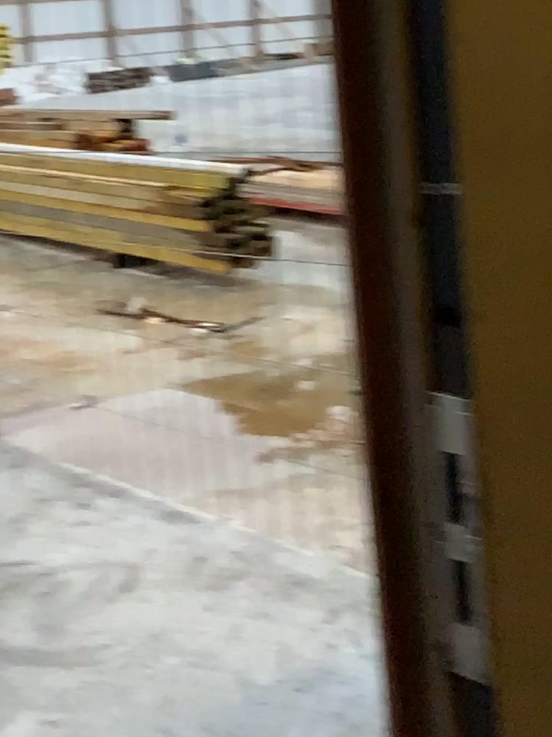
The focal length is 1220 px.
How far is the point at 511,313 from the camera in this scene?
93 cm

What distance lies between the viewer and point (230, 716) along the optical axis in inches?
102

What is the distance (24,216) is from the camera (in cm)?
405

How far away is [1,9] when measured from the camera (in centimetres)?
384

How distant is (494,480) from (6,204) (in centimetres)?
336

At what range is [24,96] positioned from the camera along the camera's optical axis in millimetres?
3839

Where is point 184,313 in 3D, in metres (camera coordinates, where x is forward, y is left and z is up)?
(3.57, 0.27, 0.16)

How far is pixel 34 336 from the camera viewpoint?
4.22 meters

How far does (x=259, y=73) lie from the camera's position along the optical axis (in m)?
3.11

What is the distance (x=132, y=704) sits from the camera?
8.72 feet

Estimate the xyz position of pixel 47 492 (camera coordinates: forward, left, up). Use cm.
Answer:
(400, 75, -40)

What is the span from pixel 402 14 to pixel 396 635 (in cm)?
48

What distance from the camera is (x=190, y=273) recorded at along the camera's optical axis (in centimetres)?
354

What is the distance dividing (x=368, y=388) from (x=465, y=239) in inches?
5.3

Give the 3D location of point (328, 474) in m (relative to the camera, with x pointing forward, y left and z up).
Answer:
(3.66, -0.15, -0.31)
